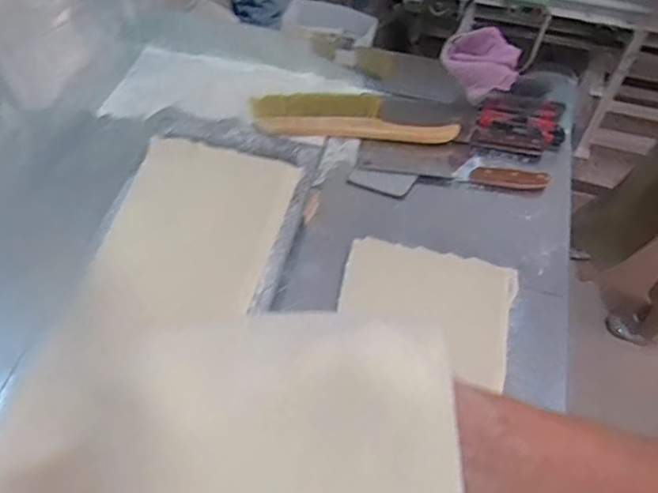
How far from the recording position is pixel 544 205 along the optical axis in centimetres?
88.6

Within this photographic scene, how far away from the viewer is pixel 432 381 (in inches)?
11.76

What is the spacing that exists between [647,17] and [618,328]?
37.40 inches

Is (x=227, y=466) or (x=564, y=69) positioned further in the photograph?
(x=564, y=69)

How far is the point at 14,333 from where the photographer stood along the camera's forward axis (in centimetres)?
75.7

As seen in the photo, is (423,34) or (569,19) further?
(423,34)

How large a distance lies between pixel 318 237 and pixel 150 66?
1.655 feet

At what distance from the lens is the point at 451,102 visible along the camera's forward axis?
3.352 ft

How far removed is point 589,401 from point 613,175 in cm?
89.0

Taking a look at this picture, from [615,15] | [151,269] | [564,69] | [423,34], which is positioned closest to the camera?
[151,269]

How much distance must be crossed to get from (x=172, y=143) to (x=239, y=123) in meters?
0.142

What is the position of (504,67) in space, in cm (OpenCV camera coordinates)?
(29.4, -29.9, 92.8)

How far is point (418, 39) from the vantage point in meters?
2.340

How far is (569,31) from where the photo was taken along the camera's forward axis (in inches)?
67.64

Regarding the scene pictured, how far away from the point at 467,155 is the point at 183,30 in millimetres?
582

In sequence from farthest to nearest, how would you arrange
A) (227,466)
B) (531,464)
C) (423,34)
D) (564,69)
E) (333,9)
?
(423,34), (564,69), (333,9), (227,466), (531,464)

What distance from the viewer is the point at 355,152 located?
37.09 inches

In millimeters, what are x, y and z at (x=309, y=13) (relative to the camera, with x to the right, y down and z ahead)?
(-35, -422, 1007)

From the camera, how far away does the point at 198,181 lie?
823 millimetres

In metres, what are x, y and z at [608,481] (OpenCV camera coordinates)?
(0.153, 0.129, 0.305)

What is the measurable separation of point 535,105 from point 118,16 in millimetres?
761

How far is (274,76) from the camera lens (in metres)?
1.039
